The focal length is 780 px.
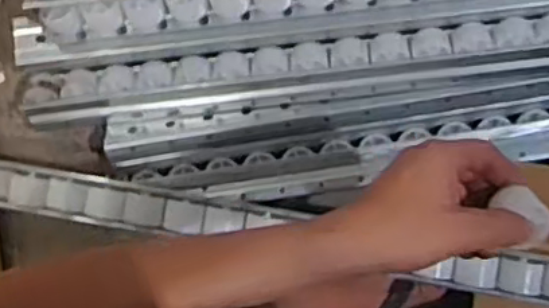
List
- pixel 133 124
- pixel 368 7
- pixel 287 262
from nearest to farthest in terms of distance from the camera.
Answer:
1. pixel 287 262
2. pixel 368 7
3. pixel 133 124

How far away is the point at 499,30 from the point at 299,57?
6.96 inches

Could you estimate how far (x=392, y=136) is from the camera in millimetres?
719

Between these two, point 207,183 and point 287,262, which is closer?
point 287,262

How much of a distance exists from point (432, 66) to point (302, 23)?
120 millimetres

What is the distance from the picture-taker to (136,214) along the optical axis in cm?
68.2

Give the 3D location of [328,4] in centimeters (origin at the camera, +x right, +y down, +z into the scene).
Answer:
(4.6, -12.6, 65.8)

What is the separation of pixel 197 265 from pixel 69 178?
29.3cm

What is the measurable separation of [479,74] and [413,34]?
68 millimetres

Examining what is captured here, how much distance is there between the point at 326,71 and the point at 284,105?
50 mm

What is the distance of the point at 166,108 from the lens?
72.8cm

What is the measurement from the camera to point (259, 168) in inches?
28.72

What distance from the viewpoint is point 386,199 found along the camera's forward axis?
0.47m

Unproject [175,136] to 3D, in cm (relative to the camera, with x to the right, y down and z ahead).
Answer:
(-9.2, -1.6, 72.4)

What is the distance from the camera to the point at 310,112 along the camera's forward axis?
0.71 metres

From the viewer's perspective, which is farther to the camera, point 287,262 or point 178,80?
point 178,80

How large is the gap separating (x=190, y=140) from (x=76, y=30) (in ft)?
0.47

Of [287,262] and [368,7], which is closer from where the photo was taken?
[287,262]

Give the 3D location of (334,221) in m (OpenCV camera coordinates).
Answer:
(0.036, 0.040, 0.466)

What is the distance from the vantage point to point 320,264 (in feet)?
1.50

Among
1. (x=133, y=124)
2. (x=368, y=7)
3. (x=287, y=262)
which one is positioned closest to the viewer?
(x=287, y=262)

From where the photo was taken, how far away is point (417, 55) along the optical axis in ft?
2.23

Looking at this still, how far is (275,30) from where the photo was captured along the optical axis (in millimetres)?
685
